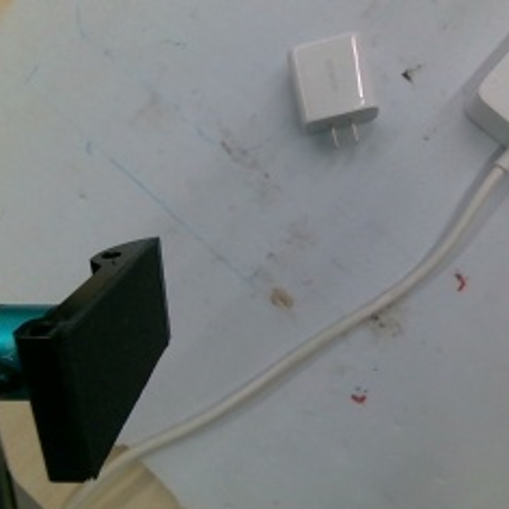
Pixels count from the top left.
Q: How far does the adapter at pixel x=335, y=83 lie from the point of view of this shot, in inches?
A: 11.0 in from the camera.
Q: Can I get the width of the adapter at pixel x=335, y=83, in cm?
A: 4.4 cm, roughly.
